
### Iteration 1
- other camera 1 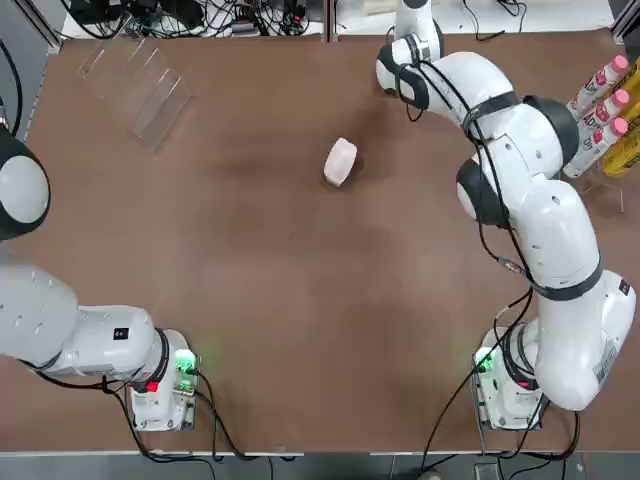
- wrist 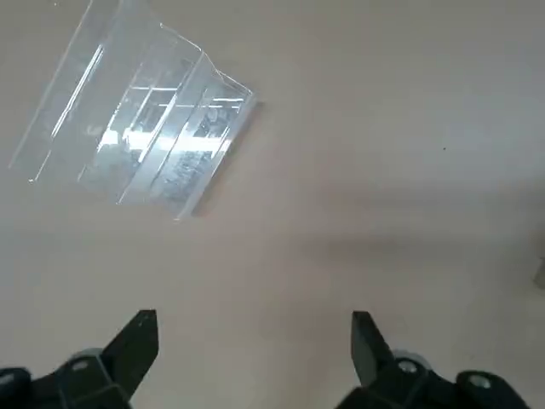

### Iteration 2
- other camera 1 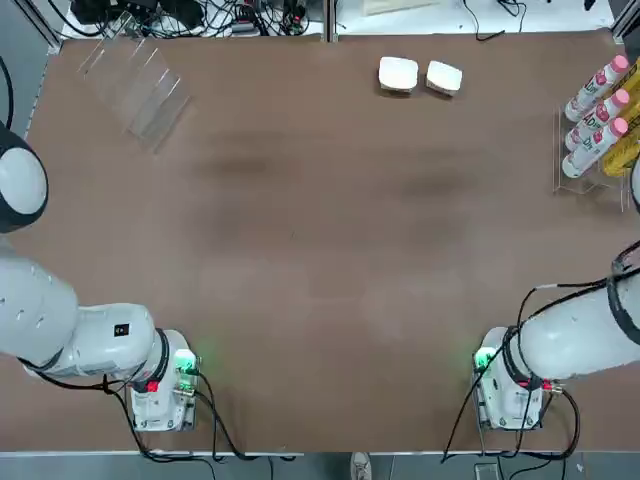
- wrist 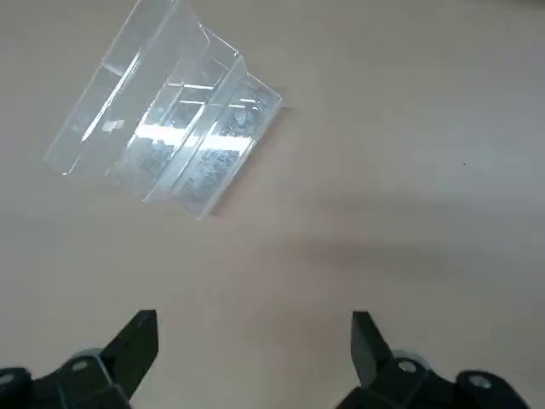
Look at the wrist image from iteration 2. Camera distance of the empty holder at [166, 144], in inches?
~18.2 inches
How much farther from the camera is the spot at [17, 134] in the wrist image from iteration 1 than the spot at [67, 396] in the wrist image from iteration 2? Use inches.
19.7 inches
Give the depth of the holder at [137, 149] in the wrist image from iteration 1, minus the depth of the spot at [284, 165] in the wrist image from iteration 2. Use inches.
-4.9 inches
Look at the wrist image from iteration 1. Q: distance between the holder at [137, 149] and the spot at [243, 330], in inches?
~14.8 inches
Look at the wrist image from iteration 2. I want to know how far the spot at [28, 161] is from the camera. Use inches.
~23.1 inches
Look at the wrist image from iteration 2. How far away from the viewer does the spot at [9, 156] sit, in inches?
~23.1 inches
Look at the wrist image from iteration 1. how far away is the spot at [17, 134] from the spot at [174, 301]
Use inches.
~16.1 inches
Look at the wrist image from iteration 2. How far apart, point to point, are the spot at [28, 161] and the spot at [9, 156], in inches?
~1.3 inches
